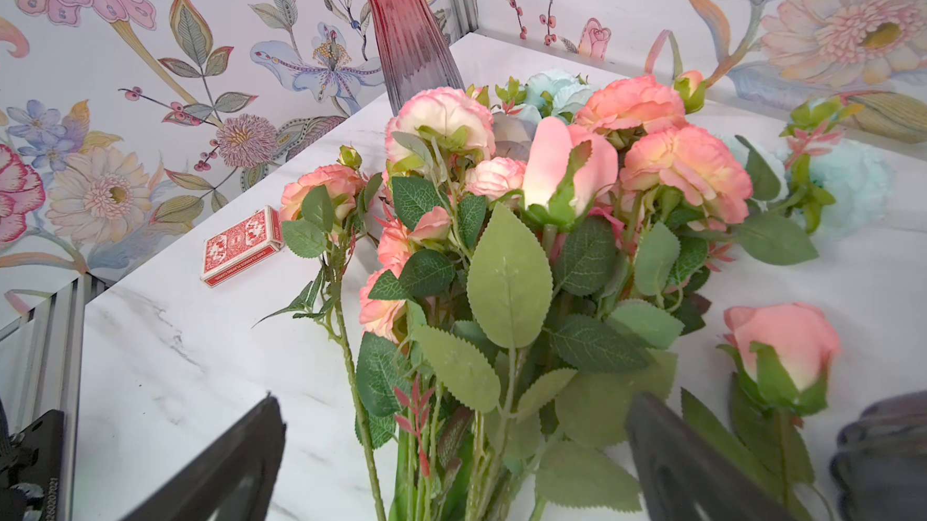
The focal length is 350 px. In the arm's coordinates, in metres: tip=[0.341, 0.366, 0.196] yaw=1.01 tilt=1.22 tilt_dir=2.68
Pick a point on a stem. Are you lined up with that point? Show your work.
Stem: pixel (539, 500)
Spot straight below the gripper: (514, 496)
Gap right in the picture: about 0.012 m
Gap up in the picture: about -0.001 m
Picture right, in the arm's axes = (cos(yaw), sin(yaw)) = (cos(1.01), sin(1.01)) = (0.532, 0.847)
Picture up, in the arm's axes = (-sin(yaw), cos(yaw)) = (-0.847, 0.532)
Move = gap right * picture right + gap up * picture up = 0.012 * (0.532, 0.847) + (-0.001) * (-0.847, 0.532) = (0.007, 0.010) m
Goal = tip + move = (0.341, 0.366) + (0.007, 0.010) = (0.348, 0.376) m
Distance to move = sqrt(0.007^2 + 0.010^2) = 0.012 m
Lined up (within 0.02 m)? 0.012 < 0.02, so yes
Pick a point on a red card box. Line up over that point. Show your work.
Red card box: pixel (236, 248)
Spot straight below the gripper: (514, 496)
Gap right in the picture: about -0.312 m
Gap up in the picture: about 0.236 m
Picture right, in the arm's axes = (cos(yaw), sin(yaw)) = (cos(1.01), sin(1.01)) = (0.532, 0.847)
Picture up, in the arm's axes = (-sin(yaw), cos(yaw)) = (-0.847, 0.532)
Move = gap right * picture right + gap up * picture up = -0.312 * (0.532, 0.847) + 0.236 * (-0.847, 0.532) = (-0.366, -0.139) m
Goal = tip + move = (0.341, 0.366) + (-0.366, -0.139) = (-0.025, 0.227) m
Distance to move = sqrt((-0.366)^2 + (-0.139)^2) = 0.392 m
Lined up to begin with (within 0.02 m)? 0.392 >= 0.02, so no
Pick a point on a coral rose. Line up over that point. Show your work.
Coral rose: pixel (633, 102)
Spot straight below the gripper: (514, 496)
Gap right in the picture: about 0.111 m
Gap up in the picture: about 0.191 m
Picture right, in the arm's axes = (cos(yaw), sin(yaw)) = (cos(1.01), sin(1.01)) = (0.532, 0.847)
Picture up, in the arm's axes = (-sin(yaw), cos(yaw)) = (-0.847, 0.532)
Move = gap right * picture right + gap up * picture up = 0.111 * (0.532, 0.847) + 0.191 * (-0.847, 0.532) = (-0.103, 0.196) m
Goal = tip + move = (0.341, 0.366) + (-0.103, 0.196) = (0.238, 0.562) m
Distance to move = sqrt((-0.103)^2 + 0.196^2) = 0.221 m
Lined up to begin with (within 0.02 m)? 0.221 >= 0.02, so no
